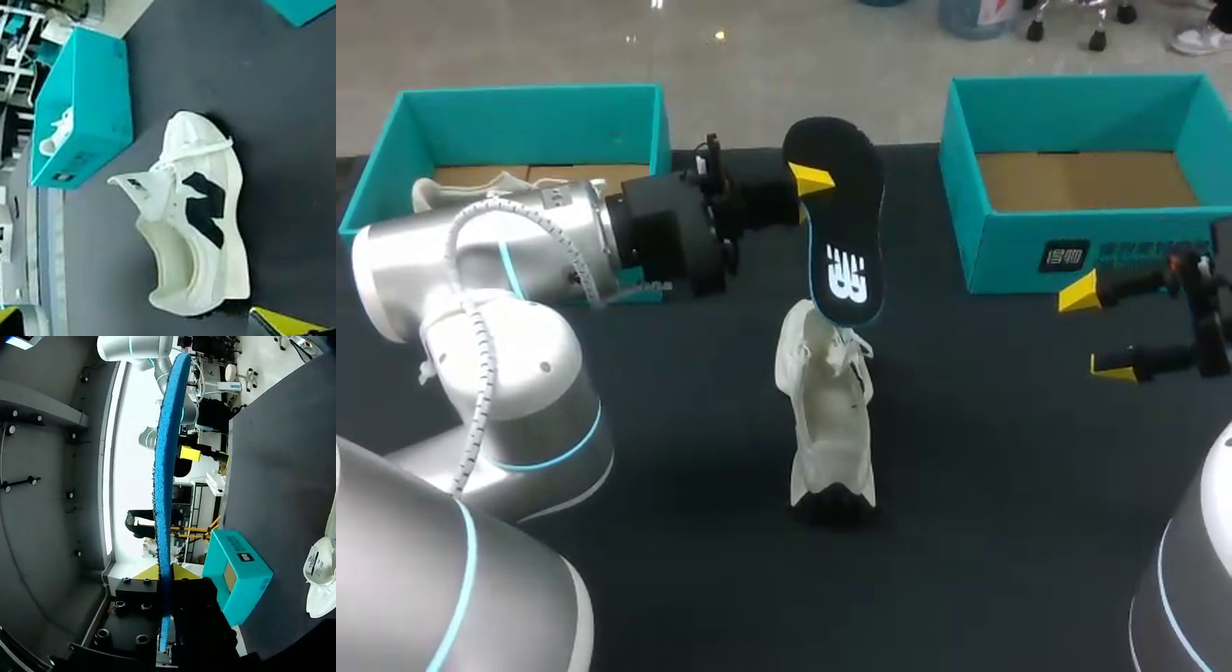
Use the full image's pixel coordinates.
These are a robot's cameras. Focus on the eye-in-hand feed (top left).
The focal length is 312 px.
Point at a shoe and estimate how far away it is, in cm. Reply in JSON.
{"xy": [196, 230], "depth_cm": 36.0}
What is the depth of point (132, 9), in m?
2.461
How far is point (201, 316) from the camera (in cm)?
44.2
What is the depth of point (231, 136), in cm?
41.7
